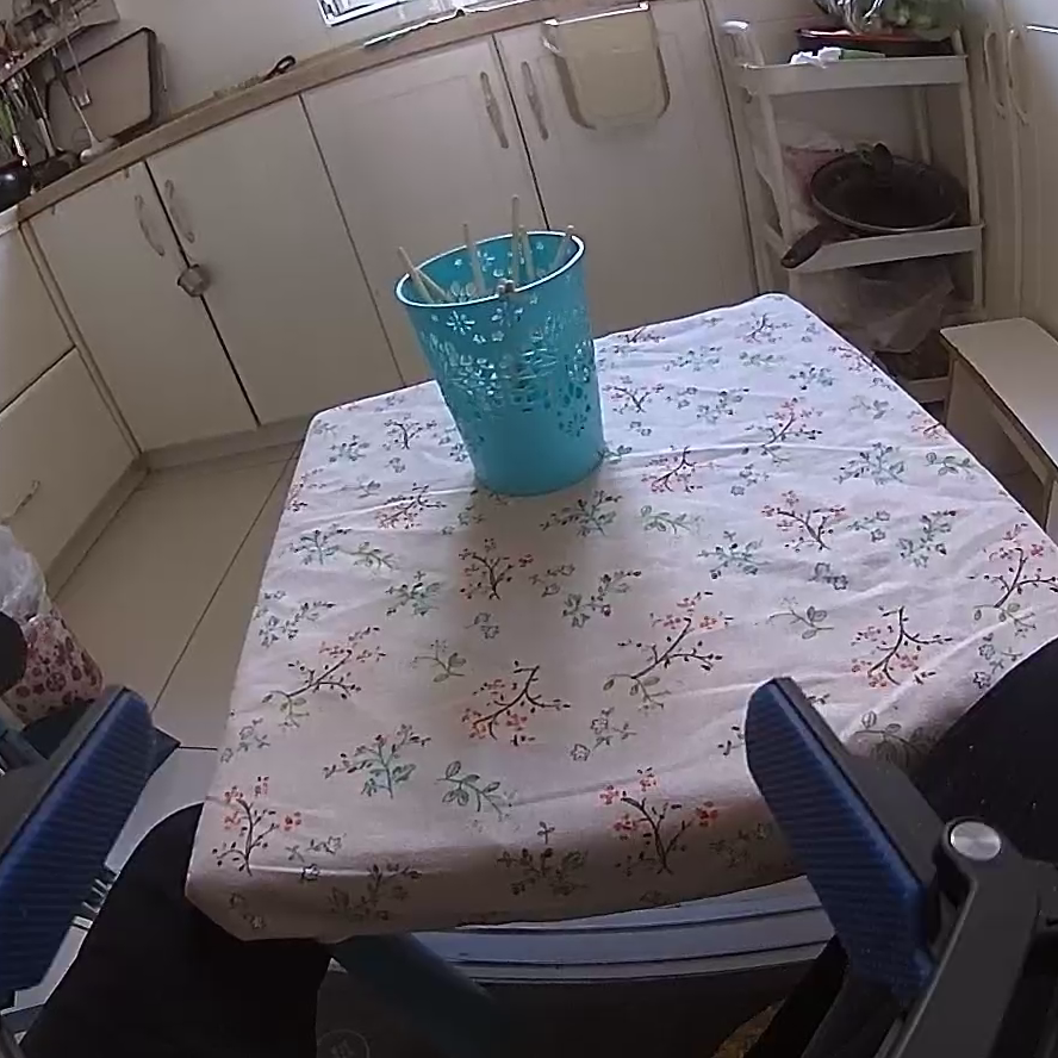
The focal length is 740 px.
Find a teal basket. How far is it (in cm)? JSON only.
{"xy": [512, 359], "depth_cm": 45.4}
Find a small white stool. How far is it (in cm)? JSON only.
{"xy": [1030, 414], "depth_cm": 64.3}
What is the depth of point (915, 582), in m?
0.34
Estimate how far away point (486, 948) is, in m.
0.63
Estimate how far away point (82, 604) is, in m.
1.39
